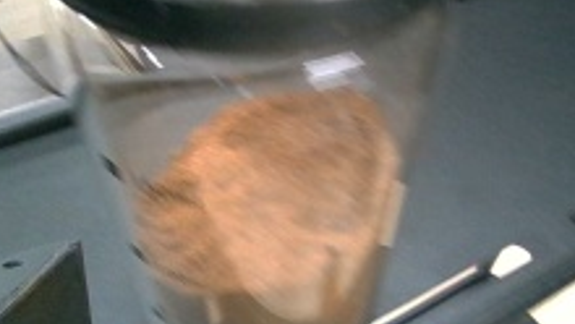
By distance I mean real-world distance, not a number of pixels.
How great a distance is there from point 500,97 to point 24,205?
193 mm

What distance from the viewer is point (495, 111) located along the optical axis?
0.746 feet

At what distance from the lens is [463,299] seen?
0.531 feet

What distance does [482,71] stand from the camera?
9.68 inches

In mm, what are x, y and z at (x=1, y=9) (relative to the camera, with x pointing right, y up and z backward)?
(-887, 470, -1825)

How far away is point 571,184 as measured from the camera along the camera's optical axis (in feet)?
0.648

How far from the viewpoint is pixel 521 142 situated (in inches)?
8.42

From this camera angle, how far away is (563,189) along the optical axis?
195 mm

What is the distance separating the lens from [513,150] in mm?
211

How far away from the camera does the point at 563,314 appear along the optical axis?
0.490 metres

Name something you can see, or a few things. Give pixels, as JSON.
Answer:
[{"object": "glass jar", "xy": [254, 171]}]

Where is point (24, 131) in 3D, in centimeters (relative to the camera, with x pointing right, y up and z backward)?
(-11.0, 1.2, -24.1)
